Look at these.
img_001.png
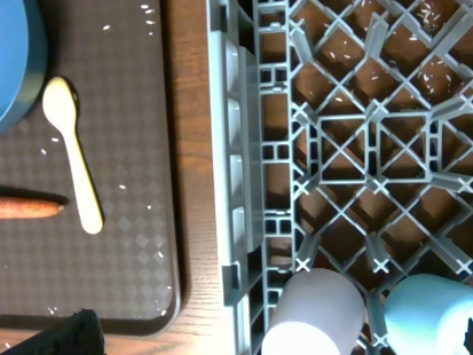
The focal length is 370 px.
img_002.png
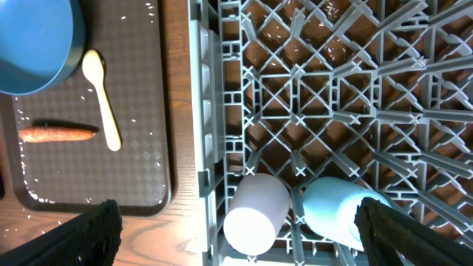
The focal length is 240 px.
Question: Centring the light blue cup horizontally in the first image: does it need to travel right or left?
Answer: left

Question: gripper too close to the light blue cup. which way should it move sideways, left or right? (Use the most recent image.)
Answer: left

